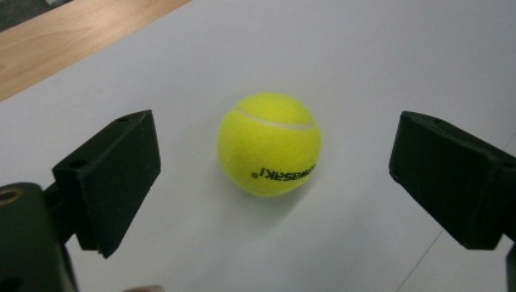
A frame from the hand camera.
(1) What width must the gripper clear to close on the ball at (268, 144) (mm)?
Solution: It measures about 62 millimetres.
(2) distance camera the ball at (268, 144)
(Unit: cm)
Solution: The ball at (268, 144) sits about 14.3 centimetres away.
